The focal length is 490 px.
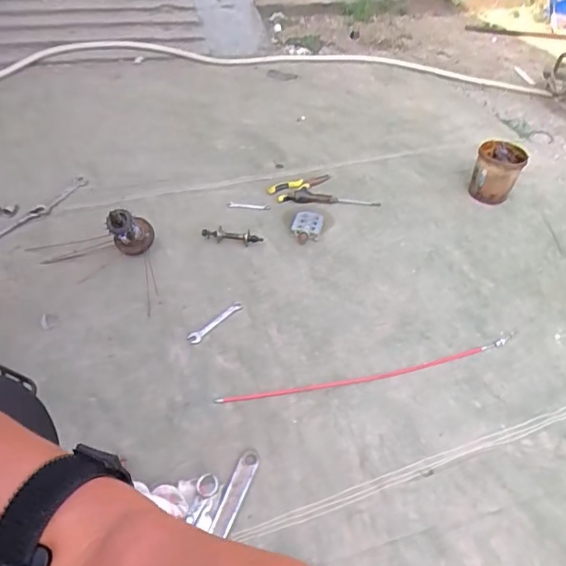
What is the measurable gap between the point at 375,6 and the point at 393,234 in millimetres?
1276

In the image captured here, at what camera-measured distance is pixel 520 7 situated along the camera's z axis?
85.80 inches

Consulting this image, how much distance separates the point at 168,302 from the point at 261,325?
7.91 inches

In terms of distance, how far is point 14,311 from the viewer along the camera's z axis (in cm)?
97.2

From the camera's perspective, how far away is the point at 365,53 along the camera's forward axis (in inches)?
71.34

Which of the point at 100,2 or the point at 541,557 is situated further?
the point at 100,2

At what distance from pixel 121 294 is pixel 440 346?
0.64 m

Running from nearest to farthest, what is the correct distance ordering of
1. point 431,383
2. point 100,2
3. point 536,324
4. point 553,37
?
point 431,383 → point 536,324 → point 100,2 → point 553,37

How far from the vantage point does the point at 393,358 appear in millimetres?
939

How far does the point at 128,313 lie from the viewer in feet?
3.23

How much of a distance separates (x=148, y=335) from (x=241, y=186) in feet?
1.70

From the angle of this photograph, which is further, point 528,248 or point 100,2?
point 100,2

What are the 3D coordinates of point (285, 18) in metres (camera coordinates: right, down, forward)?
(0.011, -0.992, 1.855)

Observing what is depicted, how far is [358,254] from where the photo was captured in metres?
1.11

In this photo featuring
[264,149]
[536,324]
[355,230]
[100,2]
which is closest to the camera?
[536,324]

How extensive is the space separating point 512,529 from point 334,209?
0.76 metres

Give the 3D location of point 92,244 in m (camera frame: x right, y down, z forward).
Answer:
(-0.419, -0.085, 1.087)

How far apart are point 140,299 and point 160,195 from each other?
36.3cm

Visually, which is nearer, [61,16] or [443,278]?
[443,278]

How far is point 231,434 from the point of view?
81.1 cm

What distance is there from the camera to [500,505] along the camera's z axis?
75.2 cm

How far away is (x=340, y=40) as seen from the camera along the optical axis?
1.85 meters

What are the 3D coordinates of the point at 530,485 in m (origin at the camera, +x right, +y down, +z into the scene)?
(0.391, 0.319, 0.780)
